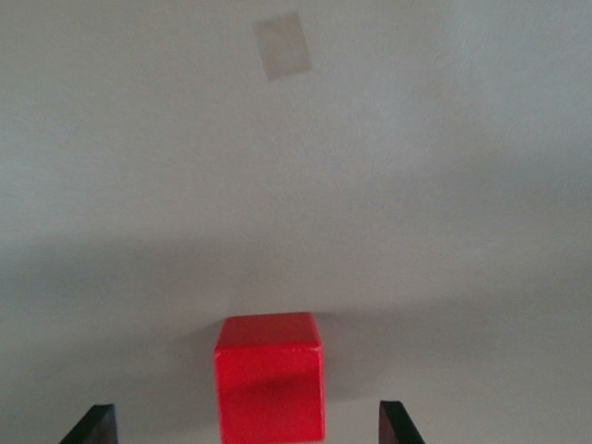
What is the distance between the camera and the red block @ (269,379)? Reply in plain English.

Roughly 19.4 cm.

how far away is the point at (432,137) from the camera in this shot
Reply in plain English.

23.2 cm.

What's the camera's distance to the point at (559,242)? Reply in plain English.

The camera is 24.2 cm from the point at (559,242).

